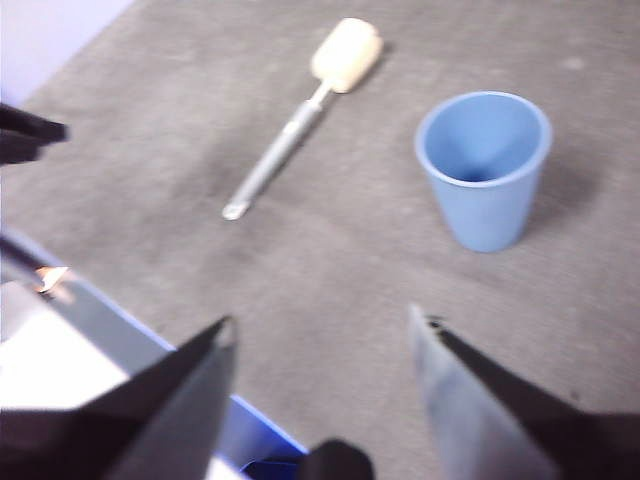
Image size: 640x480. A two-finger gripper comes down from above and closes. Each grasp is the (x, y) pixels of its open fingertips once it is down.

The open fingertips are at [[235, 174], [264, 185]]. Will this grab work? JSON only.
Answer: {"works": false, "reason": "off_balance"}

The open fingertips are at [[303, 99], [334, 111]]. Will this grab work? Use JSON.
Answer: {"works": true}

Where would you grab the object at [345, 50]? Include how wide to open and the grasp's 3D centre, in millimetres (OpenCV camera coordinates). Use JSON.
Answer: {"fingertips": [[305, 93], [337, 108]], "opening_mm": 55, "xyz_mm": [-8, -157, 515]}

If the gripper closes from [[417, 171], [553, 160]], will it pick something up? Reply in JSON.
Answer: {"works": true}

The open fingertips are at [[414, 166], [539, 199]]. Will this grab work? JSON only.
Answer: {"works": true}

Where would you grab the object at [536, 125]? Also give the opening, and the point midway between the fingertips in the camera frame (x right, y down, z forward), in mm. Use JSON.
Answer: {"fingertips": [[417, 169], [552, 159]], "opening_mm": 90, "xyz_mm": [109, -52, 320]}

